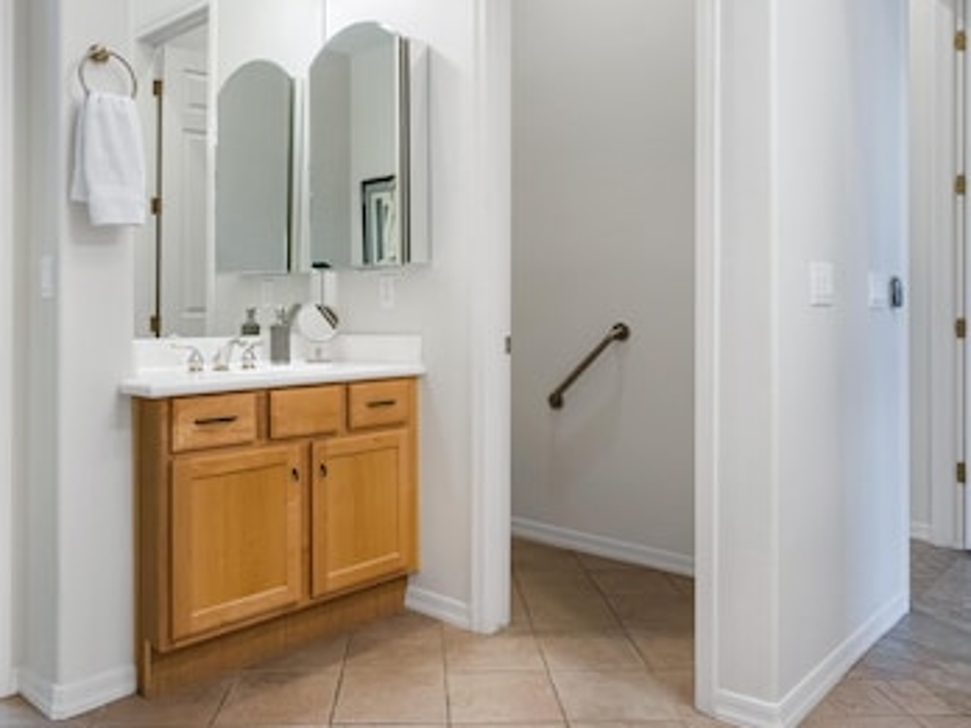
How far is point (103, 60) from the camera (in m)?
2.20
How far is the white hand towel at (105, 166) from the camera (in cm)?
214.5
